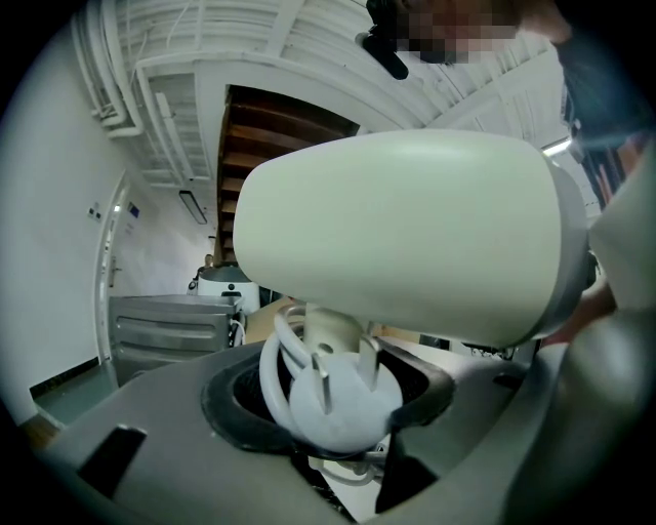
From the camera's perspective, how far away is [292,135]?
1.294 metres

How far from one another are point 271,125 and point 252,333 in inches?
67.20

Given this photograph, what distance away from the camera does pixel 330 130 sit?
1259 millimetres

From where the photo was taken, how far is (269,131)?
1.187m

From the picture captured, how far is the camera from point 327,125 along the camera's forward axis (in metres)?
1.243

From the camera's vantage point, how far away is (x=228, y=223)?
1742 mm

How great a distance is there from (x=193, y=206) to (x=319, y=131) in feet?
7.890

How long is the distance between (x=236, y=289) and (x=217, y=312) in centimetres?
75.6

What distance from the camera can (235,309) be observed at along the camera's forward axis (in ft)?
1.597

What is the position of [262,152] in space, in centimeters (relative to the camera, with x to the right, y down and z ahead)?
(-67.9, -111.0, 131.1)

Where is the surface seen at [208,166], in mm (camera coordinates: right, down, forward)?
(-1494, -1170, 1442)

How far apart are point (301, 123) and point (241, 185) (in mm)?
887

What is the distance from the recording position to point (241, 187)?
144.7cm

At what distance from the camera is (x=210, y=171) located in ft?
5.039

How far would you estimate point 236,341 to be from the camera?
1.574 feet

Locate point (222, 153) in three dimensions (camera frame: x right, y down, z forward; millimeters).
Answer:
(-1016, -1030, 1121)
